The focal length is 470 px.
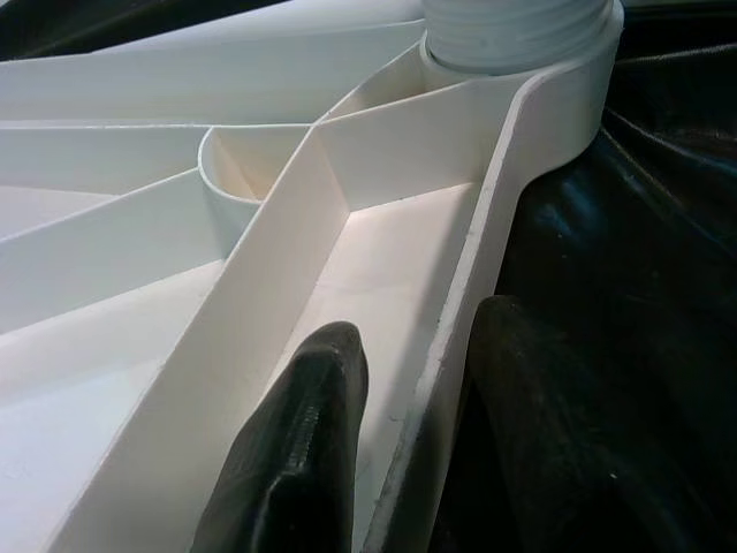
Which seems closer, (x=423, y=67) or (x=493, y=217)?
(x=493, y=217)

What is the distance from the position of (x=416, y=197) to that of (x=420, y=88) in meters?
0.050

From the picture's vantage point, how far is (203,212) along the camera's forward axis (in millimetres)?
166

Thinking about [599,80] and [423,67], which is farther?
[423,67]

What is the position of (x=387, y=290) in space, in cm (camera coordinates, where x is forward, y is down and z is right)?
(14.9, 0.5, 0.5)

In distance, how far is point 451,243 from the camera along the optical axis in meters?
0.153

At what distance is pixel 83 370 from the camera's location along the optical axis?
6.40 inches

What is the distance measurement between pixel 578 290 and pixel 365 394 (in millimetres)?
75

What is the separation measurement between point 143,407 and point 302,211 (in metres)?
0.076

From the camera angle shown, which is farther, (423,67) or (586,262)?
(423,67)

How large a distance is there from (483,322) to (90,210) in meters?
0.147

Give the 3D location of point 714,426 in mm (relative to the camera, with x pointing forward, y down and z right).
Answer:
(99, 32, 73)

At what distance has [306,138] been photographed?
0.157m

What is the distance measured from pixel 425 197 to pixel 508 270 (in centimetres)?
4.4

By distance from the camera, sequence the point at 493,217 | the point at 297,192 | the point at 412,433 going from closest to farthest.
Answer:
the point at 412,433 < the point at 493,217 < the point at 297,192

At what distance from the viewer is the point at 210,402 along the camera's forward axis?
0.123m

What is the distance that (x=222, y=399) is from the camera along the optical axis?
0.125 m

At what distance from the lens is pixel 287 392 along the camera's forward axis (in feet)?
0.232

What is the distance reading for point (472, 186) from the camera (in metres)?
0.166

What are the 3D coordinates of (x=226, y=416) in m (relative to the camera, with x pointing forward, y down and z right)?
(0.123, 0.037, -0.038)

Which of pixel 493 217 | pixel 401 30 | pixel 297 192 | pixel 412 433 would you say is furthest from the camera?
pixel 401 30

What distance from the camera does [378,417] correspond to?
0.357 feet
